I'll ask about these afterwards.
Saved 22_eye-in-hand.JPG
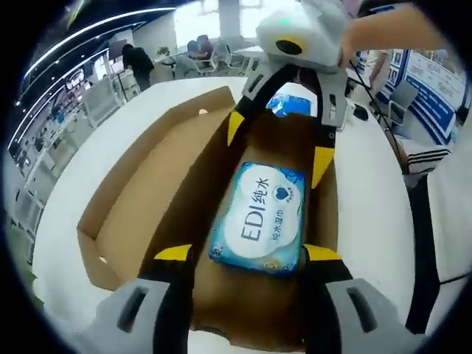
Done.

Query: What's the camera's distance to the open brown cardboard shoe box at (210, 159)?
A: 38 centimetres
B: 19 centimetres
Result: B: 19 centimetres
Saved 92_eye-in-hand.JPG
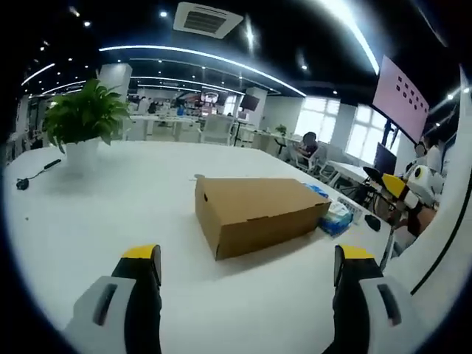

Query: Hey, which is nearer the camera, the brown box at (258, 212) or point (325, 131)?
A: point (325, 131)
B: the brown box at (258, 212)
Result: B: the brown box at (258, 212)
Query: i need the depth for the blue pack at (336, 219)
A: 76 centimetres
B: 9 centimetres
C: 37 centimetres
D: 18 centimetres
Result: C: 37 centimetres
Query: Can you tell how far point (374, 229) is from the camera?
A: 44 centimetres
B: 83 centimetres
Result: A: 44 centimetres
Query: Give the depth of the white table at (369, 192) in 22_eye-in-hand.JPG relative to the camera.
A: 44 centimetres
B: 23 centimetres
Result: B: 23 centimetres
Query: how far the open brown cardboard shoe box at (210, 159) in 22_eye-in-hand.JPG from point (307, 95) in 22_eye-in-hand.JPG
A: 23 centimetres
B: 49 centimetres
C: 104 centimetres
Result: B: 49 centimetres
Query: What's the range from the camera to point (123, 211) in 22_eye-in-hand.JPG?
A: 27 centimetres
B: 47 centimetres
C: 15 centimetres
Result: C: 15 centimetres
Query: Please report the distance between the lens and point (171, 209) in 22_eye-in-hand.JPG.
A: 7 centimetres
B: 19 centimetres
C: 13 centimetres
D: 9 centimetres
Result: C: 13 centimetres
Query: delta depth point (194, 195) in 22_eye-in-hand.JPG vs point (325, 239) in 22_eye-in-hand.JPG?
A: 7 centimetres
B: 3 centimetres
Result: B: 3 centimetres
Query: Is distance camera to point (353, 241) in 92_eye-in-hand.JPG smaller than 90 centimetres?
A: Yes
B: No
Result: A: Yes
